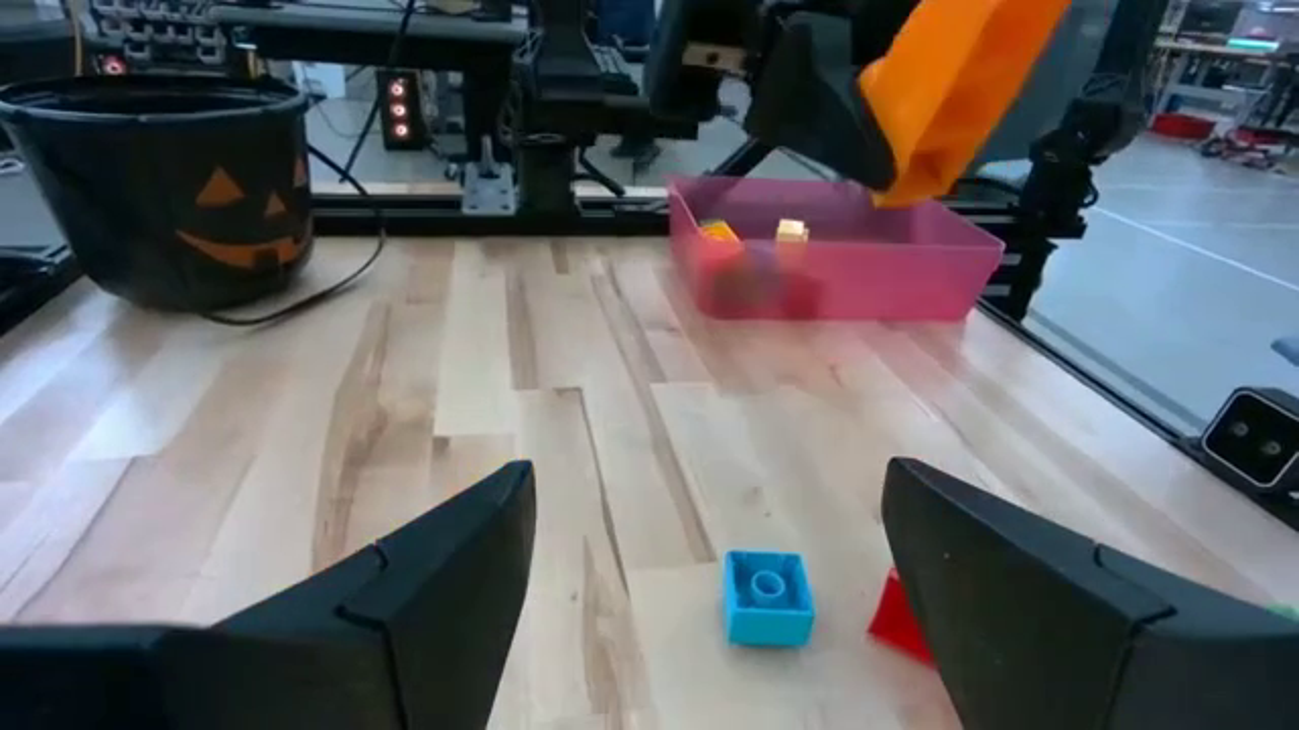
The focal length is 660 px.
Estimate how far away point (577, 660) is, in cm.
25.0
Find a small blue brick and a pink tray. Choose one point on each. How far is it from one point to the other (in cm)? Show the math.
Small blue brick: pixel (768, 591), depth: about 26.8 cm
Pink tray: pixel (896, 264), depth: about 51.0 cm
Difference in the image plane: about 22.3 cm
Depth difference = 51.0 - 26.8 = 24.2 cm
Straight-line distance = sqrt(difference in the image plane^2 + depth difference^2) = sqrt(22.3^2 + 24.2^2) = 32.9 cm
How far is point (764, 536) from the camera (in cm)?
31.5
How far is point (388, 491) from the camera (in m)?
0.320
